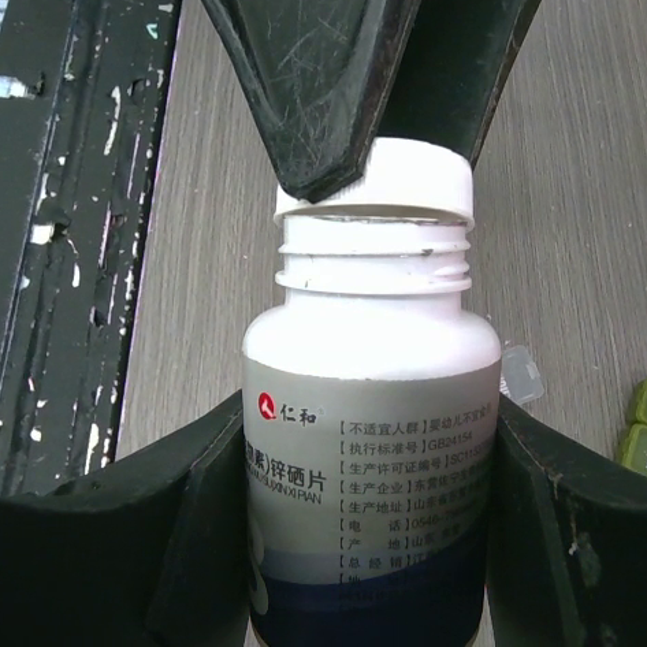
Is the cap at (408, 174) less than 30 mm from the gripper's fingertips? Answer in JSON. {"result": false}
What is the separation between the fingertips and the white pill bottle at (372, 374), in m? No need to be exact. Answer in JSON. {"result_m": 0.07}
